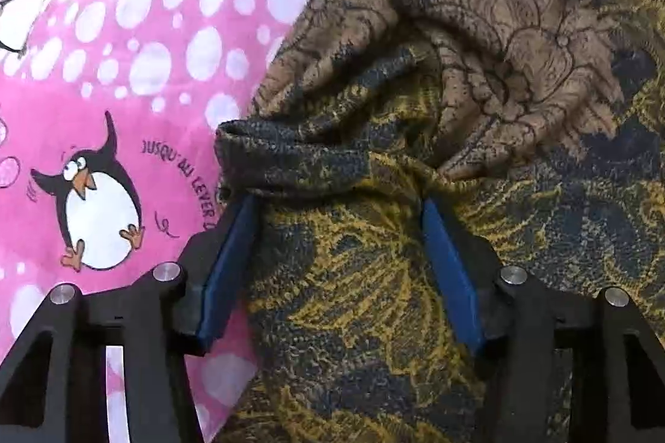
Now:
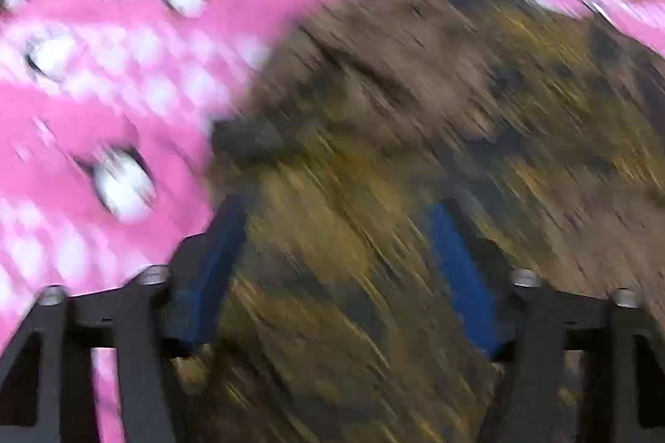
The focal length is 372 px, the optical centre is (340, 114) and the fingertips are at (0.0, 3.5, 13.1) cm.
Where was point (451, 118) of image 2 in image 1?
[574, 108]
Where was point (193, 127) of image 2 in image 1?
[191, 112]
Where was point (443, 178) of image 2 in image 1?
[555, 195]
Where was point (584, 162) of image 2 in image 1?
out of view
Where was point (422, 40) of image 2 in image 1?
out of view
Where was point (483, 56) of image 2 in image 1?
[600, 20]
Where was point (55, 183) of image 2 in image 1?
[5, 200]
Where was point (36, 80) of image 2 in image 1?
out of view
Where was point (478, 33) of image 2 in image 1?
out of view
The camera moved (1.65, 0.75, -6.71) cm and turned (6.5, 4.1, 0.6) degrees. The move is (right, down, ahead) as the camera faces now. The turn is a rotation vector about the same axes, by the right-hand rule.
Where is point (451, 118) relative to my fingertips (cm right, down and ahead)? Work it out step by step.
Match in image 1: (574, 108)
Lens distortion: too large to triangulate
Depth by eye: about 18.3 cm
Right of the camera: about 5.7 cm
Down from the camera: about 0.2 cm
Offset = (right, down, depth) - fingertips = (5.7, 0.2, 18.3) - (0.0, 3.5, 13.1) = (5.7, -3.3, 5.2) cm
Between the fingers? no
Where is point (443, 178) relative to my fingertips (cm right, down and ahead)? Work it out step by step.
Match in image 1: (555, 195)
Lens distortion: too large to triangulate
Depth by eye: about 16.6 cm
Right of the camera: about 4.8 cm
Down from the camera: about 3.0 cm
Offset = (right, down, depth) - fingertips = (4.8, 3.0, 16.6) - (0.0, 3.5, 13.1) = (4.8, -0.5, 3.5) cm
Between the fingers? no
